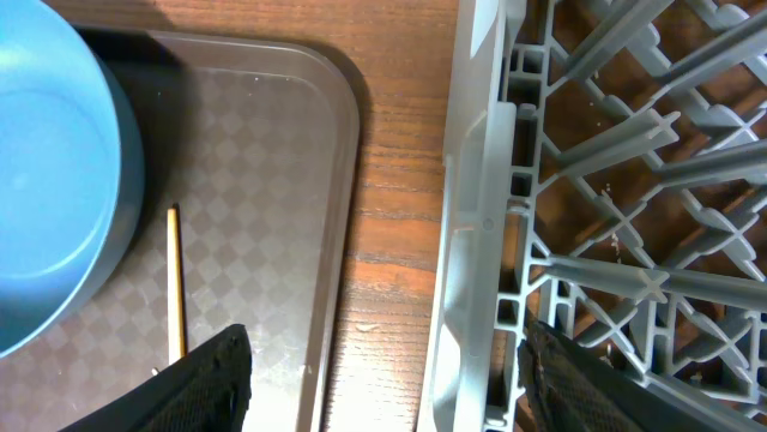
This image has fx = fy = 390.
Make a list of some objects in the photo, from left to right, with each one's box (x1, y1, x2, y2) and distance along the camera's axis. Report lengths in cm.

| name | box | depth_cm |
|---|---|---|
| blue bowl | [0, 0, 144, 358] | 23.7 |
| gray tray | [0, 29, 358, 432] | 23.1 |
| wooden stick | [167, 208, 186, 365] | 22.7 |
| gray plastic dish rack | [418, 0, 767, 432] | 19.8 |

